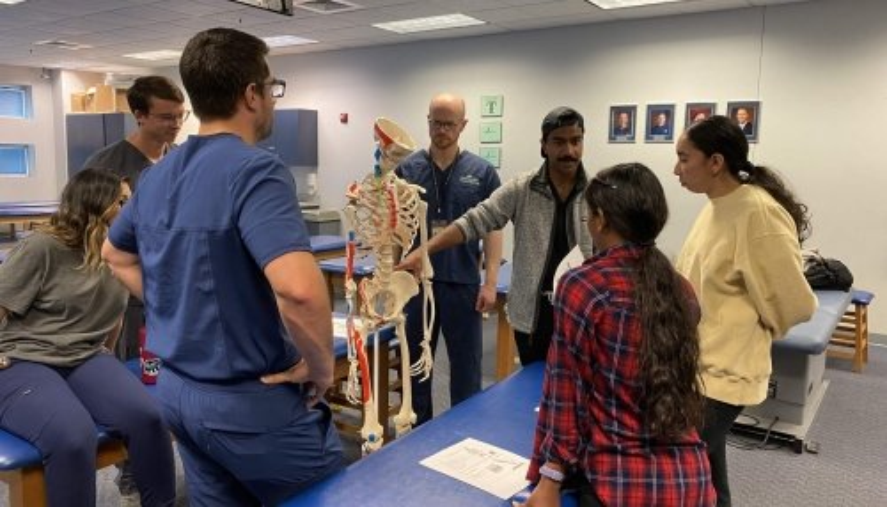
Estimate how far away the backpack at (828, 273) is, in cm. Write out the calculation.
Edge pixels: (803, 272), (851, 272)
Real span ~ 31.0 cm
Apparent span = 851 - 803 = 48 px
Focal length ~ 660 px
Distance = focal length * real span / apparent span = 660 * 31.0 / 48 = 426.2 cm
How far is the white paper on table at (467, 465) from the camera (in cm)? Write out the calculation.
Edge pixels: (440, 449), (527, 485)
Real span ~ 22.6 cm
Apparent span = sqrt((527 - 440)**2 + (485 - 449)**2) = 94 px
Distance = focal length * real span / apparent span = 660 * 22.6 / 94 = 158.7 cm
